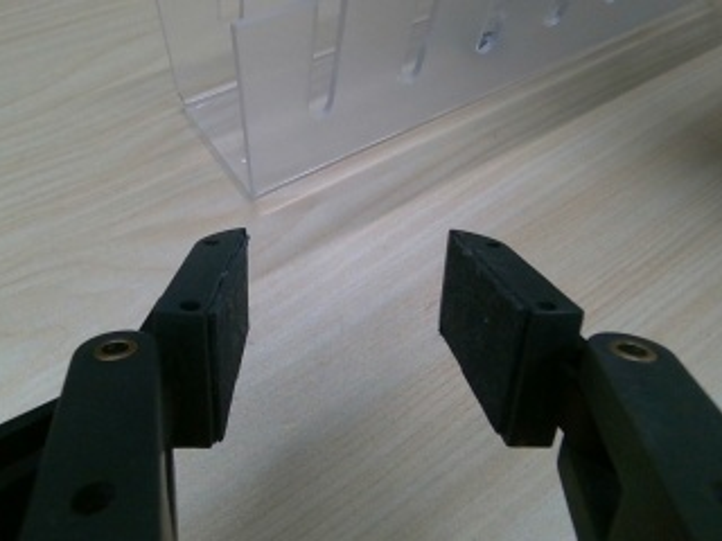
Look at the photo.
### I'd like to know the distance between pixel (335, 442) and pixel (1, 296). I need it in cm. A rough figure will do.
It comes to 12 cm.

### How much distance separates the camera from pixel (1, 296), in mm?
Around 149 mm.

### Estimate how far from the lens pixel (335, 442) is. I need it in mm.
About 137 mm from the camera.

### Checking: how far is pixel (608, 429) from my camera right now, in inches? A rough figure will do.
Its depth is about 3 in.

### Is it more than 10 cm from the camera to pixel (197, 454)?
Yes

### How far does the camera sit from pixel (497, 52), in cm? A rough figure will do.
Pixel (497, 52) sits about 21 cm away.

